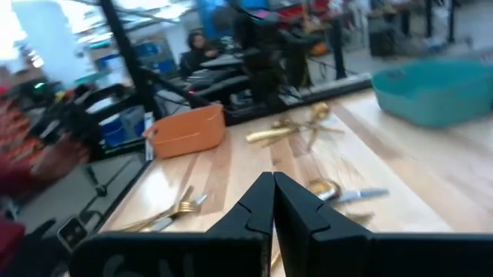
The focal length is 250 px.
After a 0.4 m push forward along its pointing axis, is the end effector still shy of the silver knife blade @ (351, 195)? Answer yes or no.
no
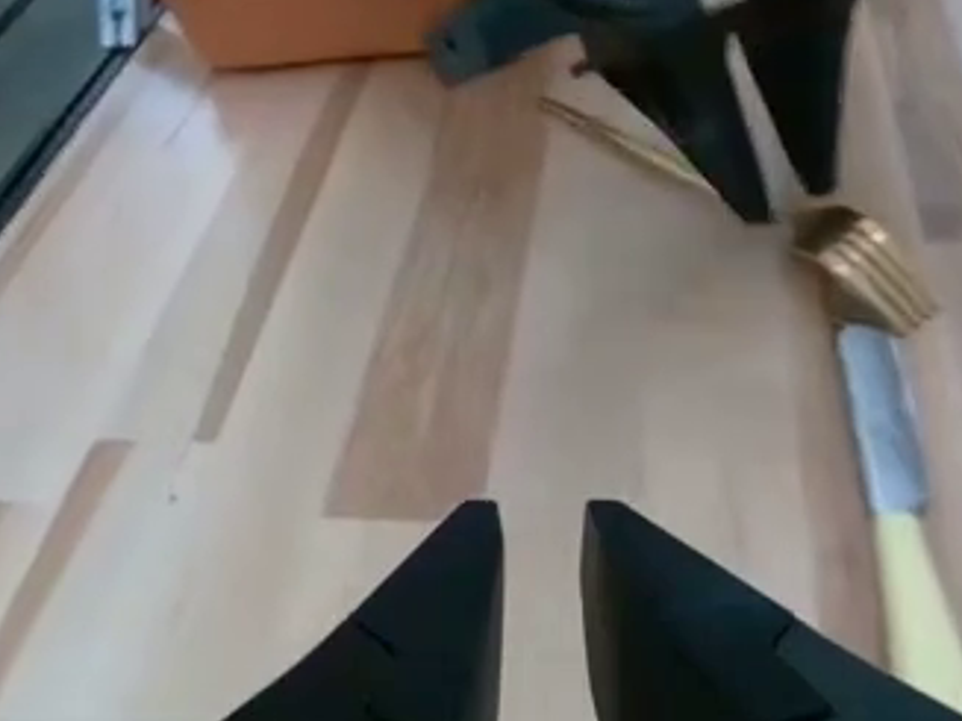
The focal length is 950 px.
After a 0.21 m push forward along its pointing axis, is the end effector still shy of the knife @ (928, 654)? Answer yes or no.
no
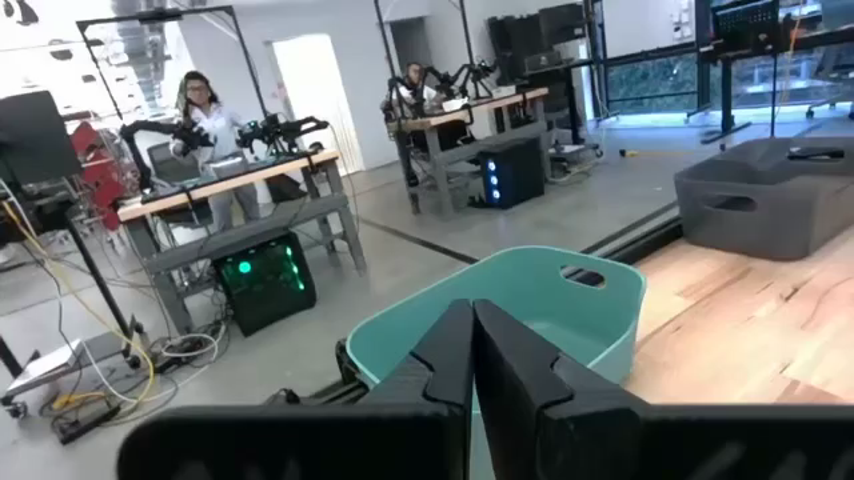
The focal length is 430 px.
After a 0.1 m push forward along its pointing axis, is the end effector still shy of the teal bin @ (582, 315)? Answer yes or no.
yes
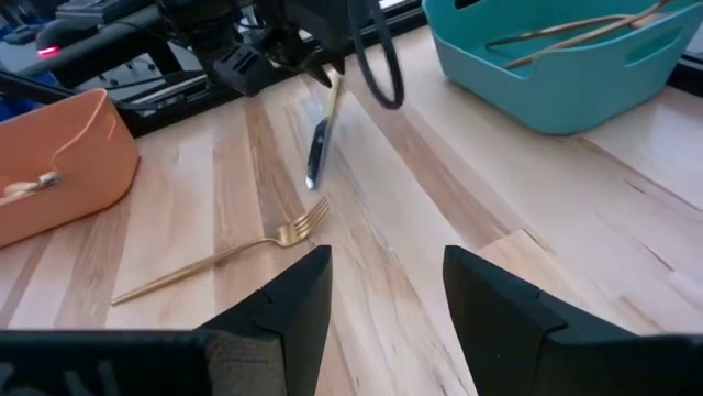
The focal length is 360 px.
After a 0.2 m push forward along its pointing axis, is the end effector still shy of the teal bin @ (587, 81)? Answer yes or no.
no
